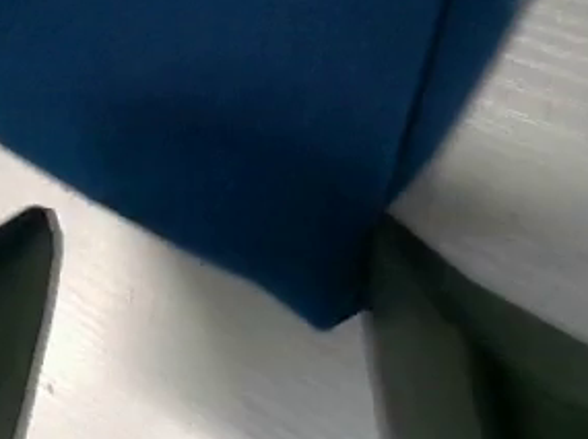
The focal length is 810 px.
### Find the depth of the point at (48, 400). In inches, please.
about 9 in

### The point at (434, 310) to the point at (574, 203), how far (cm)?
about 5 cm

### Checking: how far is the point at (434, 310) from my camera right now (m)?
about 0.10 m

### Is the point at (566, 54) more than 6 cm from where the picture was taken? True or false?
true

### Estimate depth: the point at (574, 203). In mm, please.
about 134 mm

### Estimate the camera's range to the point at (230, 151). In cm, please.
about 15 cm

